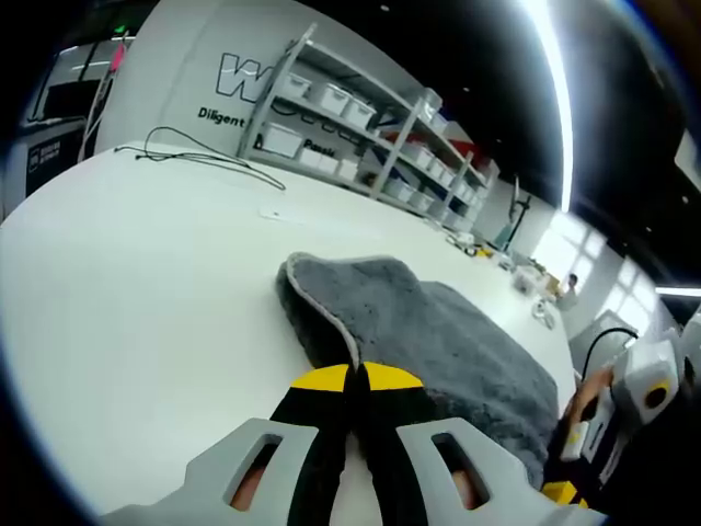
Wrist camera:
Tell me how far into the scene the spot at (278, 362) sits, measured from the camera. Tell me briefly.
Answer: The depth at the spot at (278, 362) is 0.14 metres.
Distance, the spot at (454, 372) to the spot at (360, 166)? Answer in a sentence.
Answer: The distance of the spot at (454, 372) from the spot at (360, 166) is about 3.23 metres.
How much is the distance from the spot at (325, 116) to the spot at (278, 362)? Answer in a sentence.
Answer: The distance of the spot at (325, 116) from the spot at (278, 362) is about 2.23 metres.
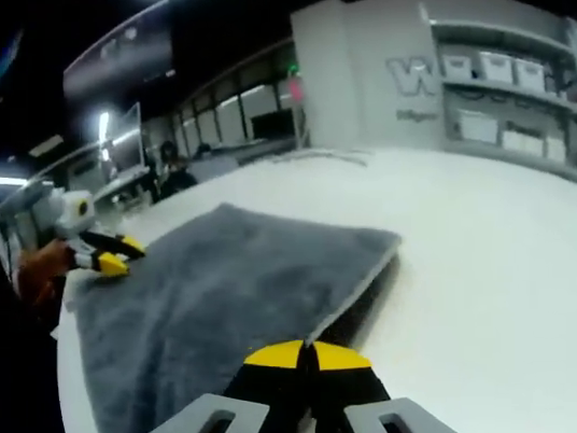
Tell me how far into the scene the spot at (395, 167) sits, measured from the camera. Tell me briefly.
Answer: The depth at the spot at (395, 167) is 0.59 metres.
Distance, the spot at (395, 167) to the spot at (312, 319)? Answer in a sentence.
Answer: The distance of the spot at (395, 167) from the spot at (312, 319) is about 0.56 metres.
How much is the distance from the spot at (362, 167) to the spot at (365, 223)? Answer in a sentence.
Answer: The distance of the spot at (362, 167) from the spot at (365, 223) is about 0.36 metres.
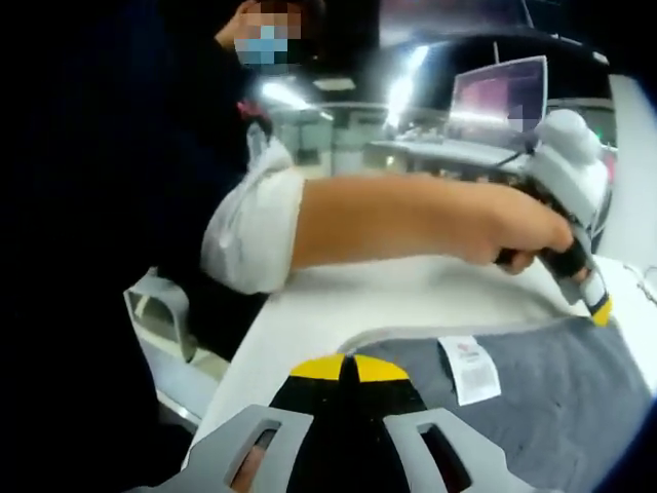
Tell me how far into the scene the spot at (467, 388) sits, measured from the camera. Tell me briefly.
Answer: The depth at the spot at (467, 388) is 0.11 metres.
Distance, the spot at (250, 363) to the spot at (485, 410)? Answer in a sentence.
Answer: The distance of the spot at (250, 363) from the spot at (485, 410) is about 0.17 metres.
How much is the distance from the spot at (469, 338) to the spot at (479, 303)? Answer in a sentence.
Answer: The distance of the spot at (469, 338) from the spot at (479, 303) is about 0.06 metres.
